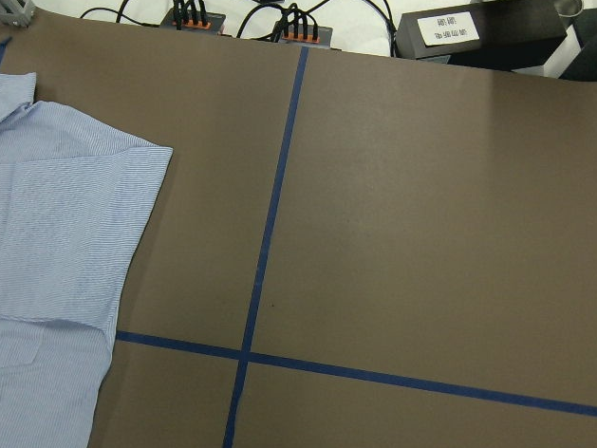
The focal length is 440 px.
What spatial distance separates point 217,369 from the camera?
464 millimetres

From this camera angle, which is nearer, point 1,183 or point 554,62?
point 1,183

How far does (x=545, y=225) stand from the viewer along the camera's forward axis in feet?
1.670

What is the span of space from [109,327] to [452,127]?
0.462 meters

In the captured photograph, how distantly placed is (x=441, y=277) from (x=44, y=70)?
566mm

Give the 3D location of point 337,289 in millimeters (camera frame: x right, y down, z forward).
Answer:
(43, 73, 488)

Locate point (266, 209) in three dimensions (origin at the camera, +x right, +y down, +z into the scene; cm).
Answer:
(-3.8, -1.7, 51.7)

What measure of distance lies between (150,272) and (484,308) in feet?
1.224

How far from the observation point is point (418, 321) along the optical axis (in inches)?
18.80

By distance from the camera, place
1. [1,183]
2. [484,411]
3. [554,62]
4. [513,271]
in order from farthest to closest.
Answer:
[554,62], [1,183], [513,271], [484,411]

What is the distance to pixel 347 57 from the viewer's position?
1.891 ft

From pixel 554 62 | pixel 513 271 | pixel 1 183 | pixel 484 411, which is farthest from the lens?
pixel 554 62

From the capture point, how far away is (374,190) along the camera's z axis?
1.714 feet

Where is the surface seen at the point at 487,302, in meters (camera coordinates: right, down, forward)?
(0.208, 0.086, 0.484)

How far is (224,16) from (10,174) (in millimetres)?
393

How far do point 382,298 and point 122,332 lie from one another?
286 millimetres

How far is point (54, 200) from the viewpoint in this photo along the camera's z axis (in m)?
0.519

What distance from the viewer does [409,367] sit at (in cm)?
46.3

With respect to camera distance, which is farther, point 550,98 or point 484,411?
point 550,98

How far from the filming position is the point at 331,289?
48.8 centimetres

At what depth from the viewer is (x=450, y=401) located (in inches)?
17.85

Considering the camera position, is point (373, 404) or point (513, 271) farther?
point (513, 271)

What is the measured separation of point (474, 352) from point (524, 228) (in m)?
0.157
